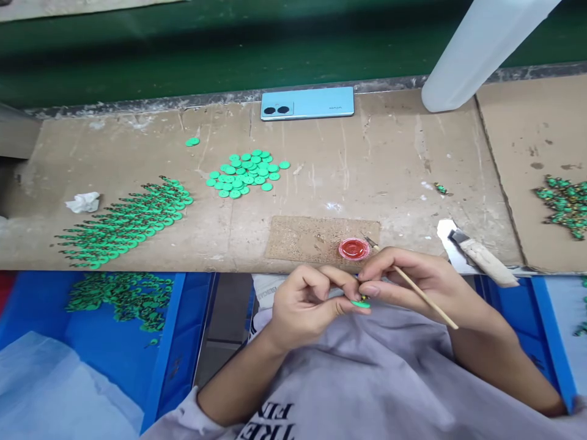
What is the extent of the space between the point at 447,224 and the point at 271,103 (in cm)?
39.1

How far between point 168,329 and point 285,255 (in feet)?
1.116

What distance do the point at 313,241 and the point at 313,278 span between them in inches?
4.59

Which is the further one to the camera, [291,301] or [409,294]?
[291,301]

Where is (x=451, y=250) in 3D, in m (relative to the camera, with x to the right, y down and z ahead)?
(0.221, 0.056, 0.257)

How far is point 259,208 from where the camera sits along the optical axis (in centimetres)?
31.6

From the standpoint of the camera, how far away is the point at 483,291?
432 mm

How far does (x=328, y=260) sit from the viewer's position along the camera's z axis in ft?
0.910

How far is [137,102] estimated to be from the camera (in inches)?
15.84

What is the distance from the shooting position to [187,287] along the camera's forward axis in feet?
1.460

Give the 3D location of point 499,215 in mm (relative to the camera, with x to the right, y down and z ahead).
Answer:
(291, -9, 255)

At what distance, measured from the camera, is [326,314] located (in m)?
0.180

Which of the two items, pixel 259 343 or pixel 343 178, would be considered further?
pixel 343 178

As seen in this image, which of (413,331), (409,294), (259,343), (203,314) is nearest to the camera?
(409,294)

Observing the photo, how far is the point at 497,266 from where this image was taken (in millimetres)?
230

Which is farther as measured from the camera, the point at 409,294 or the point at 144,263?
the point at 144,263

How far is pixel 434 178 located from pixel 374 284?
242 millimetres

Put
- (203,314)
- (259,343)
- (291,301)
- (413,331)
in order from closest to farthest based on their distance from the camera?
(291,301) → (259,343) → (413,331) → (203,314)

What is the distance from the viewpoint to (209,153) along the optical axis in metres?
0.353

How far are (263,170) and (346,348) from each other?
1.281ft

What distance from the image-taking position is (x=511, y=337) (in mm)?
169

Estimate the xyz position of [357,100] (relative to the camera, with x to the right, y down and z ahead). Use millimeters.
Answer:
(113, -275, 330)

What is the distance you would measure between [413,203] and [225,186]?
297mm
